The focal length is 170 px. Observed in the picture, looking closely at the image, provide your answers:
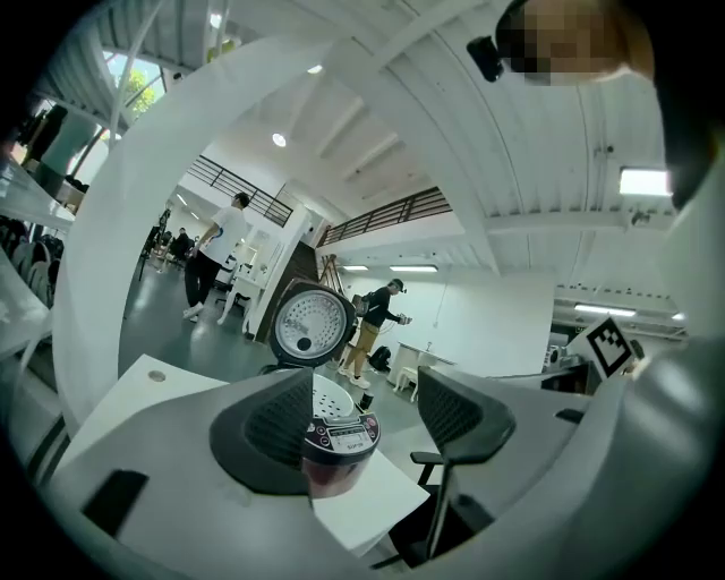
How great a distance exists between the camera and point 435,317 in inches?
125.36

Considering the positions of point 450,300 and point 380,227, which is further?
point 380,227

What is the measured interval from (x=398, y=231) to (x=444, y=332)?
2076mm

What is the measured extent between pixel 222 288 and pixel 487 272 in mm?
5806

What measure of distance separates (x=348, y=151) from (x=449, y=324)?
5.81m

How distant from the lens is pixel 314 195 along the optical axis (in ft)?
18.68

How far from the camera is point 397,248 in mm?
3389

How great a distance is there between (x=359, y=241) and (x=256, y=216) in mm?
3678

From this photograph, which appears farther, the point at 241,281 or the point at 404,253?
the point at 404,253

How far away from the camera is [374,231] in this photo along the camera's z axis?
3.68m

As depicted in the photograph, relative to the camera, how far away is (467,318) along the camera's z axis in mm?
2735

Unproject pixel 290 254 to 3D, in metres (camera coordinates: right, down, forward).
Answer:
(-1.101, -0.482, 2.335)

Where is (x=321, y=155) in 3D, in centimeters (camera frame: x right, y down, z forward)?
(-159.2, -466.4, 503.5)

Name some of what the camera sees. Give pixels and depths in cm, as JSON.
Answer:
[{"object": "cooker", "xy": [337, 443], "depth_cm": 22.4}]

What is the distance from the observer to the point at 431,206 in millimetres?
2861

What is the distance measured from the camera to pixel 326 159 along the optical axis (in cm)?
515.7

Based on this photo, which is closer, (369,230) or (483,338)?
(483,338)

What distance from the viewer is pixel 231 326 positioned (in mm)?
2152
